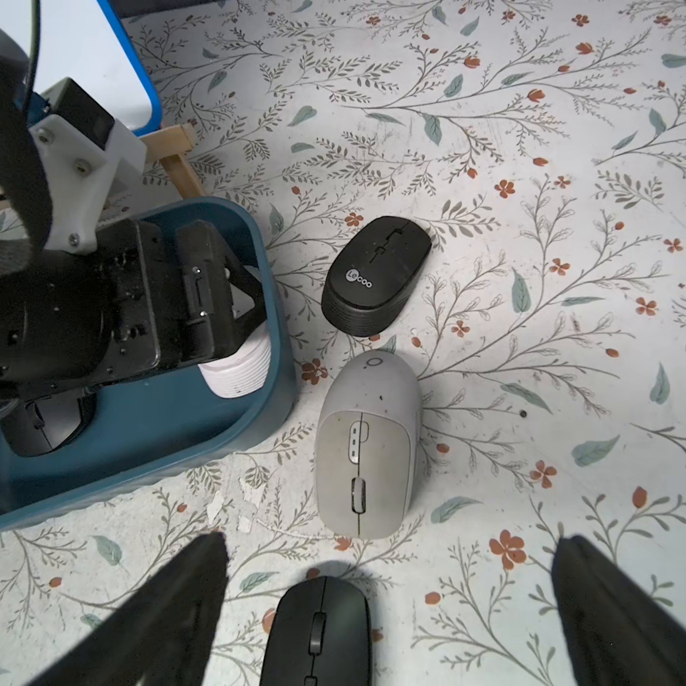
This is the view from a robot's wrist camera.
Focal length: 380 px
Q1. to reach the black mouse located at <320, 634> do the jaws go right? Write 1 for yes and 0 for no.
A1. 0

Q2. In the wrist cam, what up/down offset separates the end effector's pointing axis from the black mouse located at <320, 634>?
A2. down 13.0 centimeters

Q3. Is my end effector aligned on the grey mouse located at <370, 420> inside 3.5 centimeters? Write 1 for yes and 0 for no.
A3. 0

Q4. Tell me the along-axis distance from the gripper's tips to the black mouse located at <320, 634>.
A4. about 5.1 centimeters

